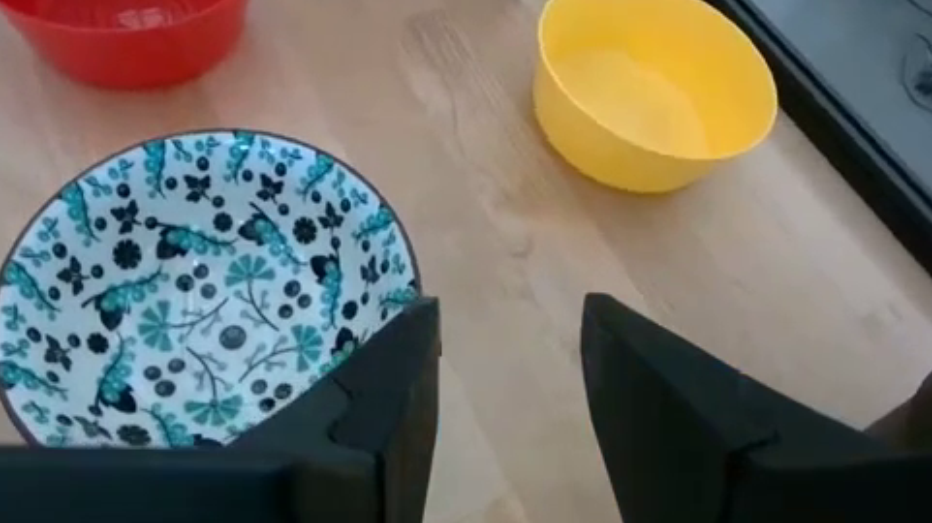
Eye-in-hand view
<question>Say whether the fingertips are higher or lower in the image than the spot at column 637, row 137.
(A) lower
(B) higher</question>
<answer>(A)</answer>
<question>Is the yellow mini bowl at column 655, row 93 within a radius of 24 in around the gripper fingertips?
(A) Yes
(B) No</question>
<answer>(A)</answer>
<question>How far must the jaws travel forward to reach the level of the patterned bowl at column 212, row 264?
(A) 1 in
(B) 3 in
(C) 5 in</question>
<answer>(C)</answer>
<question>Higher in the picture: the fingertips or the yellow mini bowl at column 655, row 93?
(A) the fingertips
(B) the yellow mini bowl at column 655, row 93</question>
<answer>(B)</answer>
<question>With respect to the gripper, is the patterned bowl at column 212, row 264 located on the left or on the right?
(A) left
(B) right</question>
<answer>(A)</answer>
